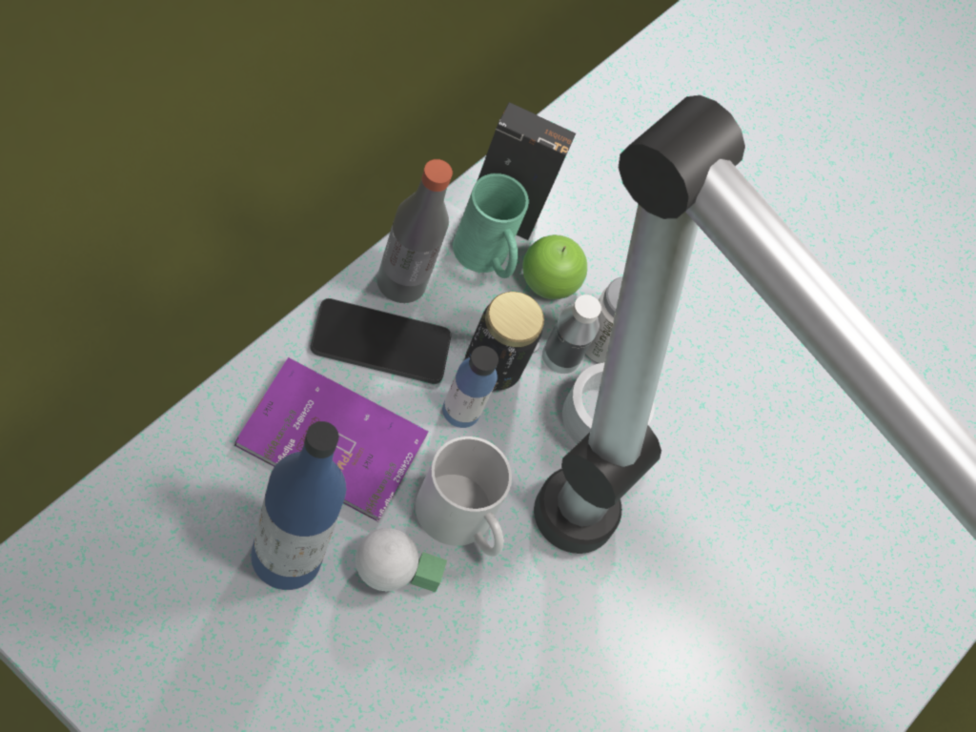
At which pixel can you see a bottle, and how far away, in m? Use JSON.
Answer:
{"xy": [471, 388], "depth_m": 1.832}

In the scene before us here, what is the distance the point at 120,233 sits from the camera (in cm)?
297.7

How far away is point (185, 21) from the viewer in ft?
10.580

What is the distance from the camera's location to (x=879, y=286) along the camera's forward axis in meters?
2.136

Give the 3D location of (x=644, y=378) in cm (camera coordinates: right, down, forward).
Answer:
(14.9, 1.2, 159.6)

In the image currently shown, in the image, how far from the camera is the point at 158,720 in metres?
1.683

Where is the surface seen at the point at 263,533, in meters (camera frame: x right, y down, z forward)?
(-0.226, 0.168, 1.691)

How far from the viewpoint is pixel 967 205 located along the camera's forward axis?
7.319ft

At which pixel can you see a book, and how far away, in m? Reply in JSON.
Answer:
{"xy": [360, 426], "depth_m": 1.872}

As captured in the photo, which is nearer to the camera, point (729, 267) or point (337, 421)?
point (337, 421)

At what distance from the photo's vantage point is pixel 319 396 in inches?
73.96

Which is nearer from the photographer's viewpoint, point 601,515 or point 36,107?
point 601,515

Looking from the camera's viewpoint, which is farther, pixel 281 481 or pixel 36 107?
pixel 36 107

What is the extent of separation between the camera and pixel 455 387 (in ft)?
6.088

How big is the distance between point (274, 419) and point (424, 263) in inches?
9.64

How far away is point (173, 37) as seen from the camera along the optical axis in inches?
126.03

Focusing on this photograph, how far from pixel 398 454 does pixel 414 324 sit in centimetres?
17.0

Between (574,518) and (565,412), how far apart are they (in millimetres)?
151

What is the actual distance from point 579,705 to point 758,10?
104.1 centimetres
